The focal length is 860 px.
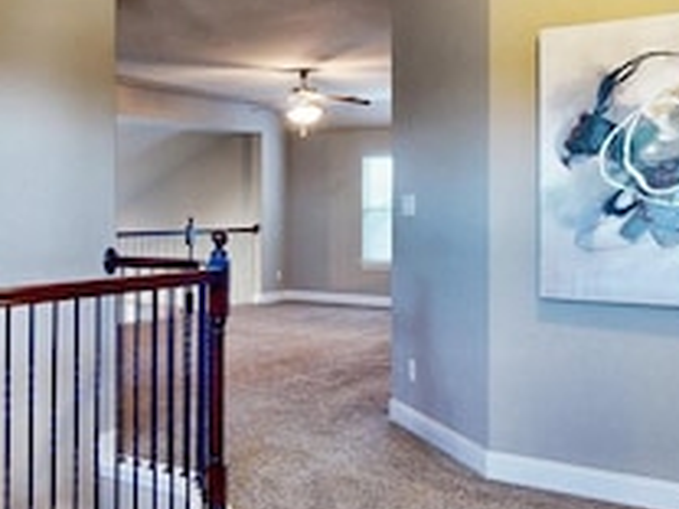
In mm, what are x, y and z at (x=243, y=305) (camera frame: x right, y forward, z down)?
(-1238, 10481, 599)

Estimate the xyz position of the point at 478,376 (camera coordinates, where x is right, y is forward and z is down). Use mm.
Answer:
(590, 4300, 558)

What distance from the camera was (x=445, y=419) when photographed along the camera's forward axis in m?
4.60

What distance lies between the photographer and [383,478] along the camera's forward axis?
13.5 ft

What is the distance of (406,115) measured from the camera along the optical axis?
4.92 m

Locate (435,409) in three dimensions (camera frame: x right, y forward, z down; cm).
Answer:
(44, 472, 79)

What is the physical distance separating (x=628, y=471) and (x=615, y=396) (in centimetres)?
31

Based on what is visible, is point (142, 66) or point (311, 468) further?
point (142, 66)

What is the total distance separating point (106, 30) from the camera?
4147 millimetres

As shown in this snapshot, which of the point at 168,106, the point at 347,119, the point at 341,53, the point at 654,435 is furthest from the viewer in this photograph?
the point at 347,119

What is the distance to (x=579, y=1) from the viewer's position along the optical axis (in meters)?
3.94

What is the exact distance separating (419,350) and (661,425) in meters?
1.32

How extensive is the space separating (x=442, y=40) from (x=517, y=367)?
1.66 metres

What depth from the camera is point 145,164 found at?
33.1 feet

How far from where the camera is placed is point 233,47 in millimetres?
6749

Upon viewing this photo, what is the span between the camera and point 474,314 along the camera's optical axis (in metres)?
4.32

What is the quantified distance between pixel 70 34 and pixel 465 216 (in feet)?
6.89

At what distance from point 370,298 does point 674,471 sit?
721 cm

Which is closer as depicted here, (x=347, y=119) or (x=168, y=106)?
(x=168, y=106)

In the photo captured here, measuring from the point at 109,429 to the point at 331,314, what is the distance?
5.76 m

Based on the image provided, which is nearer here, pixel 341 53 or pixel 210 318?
pixel 210 318

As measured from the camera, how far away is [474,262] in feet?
14.1

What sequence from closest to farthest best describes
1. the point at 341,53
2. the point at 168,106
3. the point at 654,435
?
the point at 654,435 → the point at 341,53 → the point at 168,106
